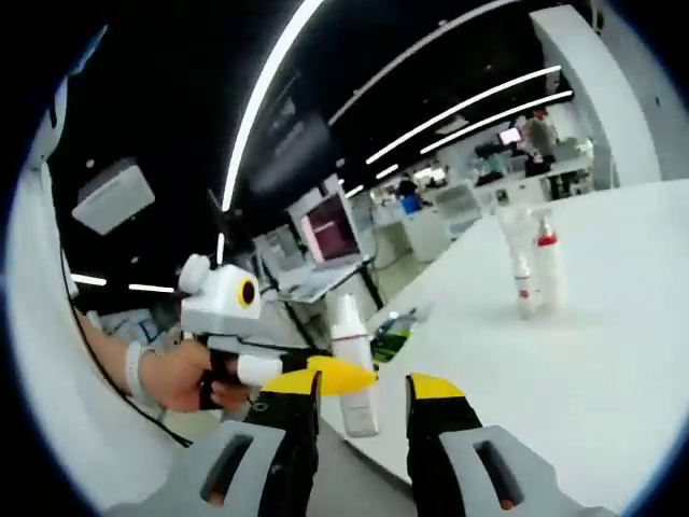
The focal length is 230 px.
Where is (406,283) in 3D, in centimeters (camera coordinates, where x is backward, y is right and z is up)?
(-273.4, 57.8, -16.5)

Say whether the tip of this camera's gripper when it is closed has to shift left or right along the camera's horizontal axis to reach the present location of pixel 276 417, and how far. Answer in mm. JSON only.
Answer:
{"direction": "left", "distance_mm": 38}

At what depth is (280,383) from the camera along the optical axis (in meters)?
0.083

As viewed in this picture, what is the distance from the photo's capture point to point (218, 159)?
230.5 centimetres

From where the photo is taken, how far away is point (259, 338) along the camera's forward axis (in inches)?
8.44

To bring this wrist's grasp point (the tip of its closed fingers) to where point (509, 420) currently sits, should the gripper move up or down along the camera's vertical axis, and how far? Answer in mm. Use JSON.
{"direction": "down", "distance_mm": 115}

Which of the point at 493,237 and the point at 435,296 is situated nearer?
the point at 435,296

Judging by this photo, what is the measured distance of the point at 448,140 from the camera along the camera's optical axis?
3831 millimetres

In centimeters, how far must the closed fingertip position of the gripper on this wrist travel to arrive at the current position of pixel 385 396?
24.3

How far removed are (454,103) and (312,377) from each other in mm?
4882

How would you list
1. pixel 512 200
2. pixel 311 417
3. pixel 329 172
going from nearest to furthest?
pixel 311 417
pixel 329 172
pixel 512 200

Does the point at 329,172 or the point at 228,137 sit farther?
the point at 228,137

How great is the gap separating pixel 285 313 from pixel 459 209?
1754mm

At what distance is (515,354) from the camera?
0.259 metres

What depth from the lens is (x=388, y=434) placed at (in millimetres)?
246

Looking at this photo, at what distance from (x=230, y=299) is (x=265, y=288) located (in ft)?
4.255

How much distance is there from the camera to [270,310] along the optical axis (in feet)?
5.249

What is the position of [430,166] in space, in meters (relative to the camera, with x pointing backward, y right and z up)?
(-4.043, 1.412, 2.058)

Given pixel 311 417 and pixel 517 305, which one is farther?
pixel 517 305

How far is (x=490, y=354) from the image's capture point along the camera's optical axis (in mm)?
290

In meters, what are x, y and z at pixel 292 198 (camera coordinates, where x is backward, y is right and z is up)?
(-0.801, -0.249, 0.268)

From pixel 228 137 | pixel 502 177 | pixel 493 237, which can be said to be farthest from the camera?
pixel 502 177

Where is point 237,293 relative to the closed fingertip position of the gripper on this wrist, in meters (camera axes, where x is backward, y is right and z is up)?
(-0.053, -0.118, 0.035)

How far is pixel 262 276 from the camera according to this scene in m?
1.377

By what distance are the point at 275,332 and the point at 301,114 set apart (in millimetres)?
1442

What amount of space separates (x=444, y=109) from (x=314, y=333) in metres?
4.460

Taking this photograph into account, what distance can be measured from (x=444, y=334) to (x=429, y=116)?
4.643 meters
